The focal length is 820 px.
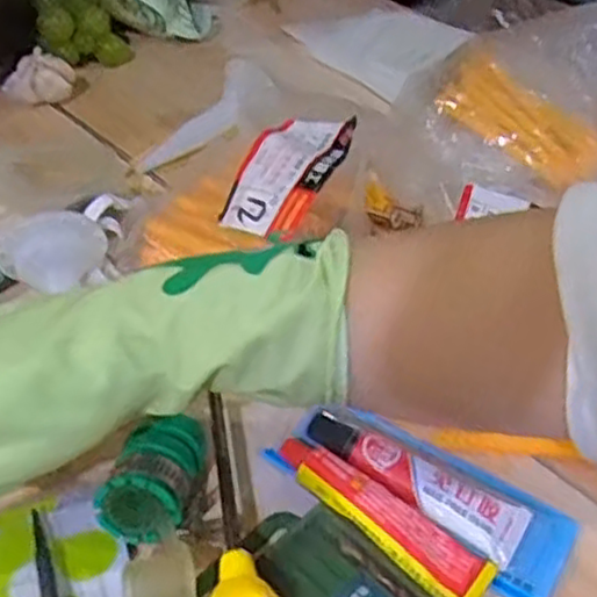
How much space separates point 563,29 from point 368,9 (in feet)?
0.927

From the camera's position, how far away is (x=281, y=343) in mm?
270

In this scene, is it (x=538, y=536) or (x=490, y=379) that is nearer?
(x=490, y=379)

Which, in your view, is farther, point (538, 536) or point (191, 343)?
point (538, 536)

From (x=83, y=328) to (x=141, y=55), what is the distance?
42.9 centimetres

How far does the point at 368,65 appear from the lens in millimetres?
636

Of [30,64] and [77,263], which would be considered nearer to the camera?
[77,263]

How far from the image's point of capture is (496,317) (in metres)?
0.265

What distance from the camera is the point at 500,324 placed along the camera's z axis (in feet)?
0.872

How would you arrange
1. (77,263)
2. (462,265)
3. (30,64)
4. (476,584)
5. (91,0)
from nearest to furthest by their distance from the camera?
1. (462,265)
2. (476,584)
3. (77,263)
4. (30,64)
5. (91,0)

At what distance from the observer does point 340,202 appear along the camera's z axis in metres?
0.420

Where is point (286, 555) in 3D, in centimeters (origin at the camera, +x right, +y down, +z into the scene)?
(-0.4, 10.0, 32.4)

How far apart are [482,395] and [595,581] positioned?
110mm

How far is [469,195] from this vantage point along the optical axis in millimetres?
467

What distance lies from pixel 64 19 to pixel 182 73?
3.68 inches

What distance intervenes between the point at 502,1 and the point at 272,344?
3.414ft

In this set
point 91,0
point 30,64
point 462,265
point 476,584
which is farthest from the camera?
point 91,0

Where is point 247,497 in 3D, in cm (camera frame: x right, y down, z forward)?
(-2.1, 8.4, 35.0)

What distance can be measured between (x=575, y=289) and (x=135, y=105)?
0.430 metres

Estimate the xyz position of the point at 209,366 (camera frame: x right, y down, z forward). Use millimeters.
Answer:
(-29, 22, 273)

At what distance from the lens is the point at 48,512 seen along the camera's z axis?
0.337 meters

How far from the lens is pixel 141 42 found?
0.666 m

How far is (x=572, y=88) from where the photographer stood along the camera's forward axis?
534mm
